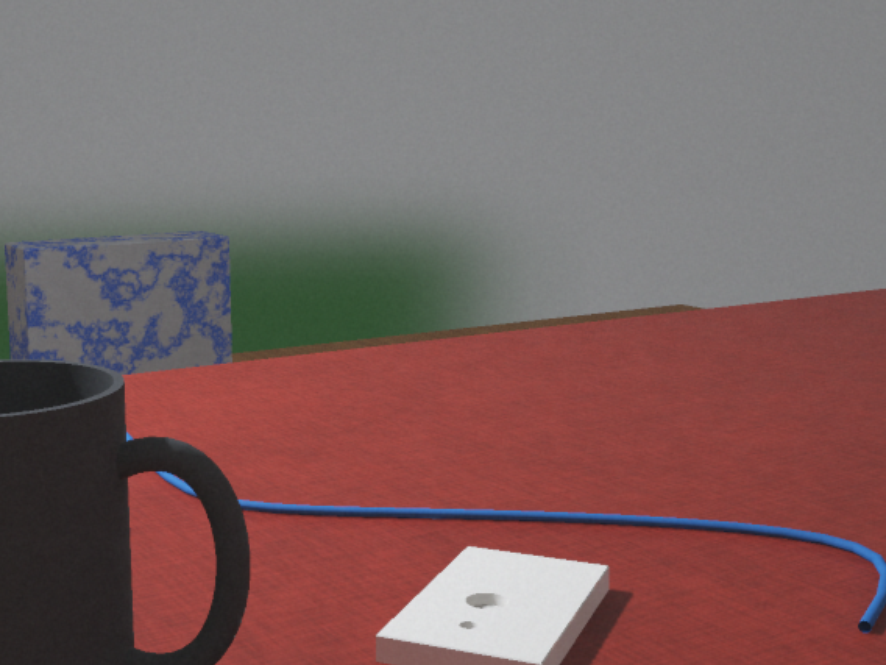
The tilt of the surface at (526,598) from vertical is 90 deg.
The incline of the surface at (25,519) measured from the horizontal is 90 deg.
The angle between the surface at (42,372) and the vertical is 0 deg.
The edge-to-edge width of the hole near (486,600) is 1.6 centimeters.
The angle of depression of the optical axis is 10 deg.
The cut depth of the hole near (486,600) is 0.5 centimeters.
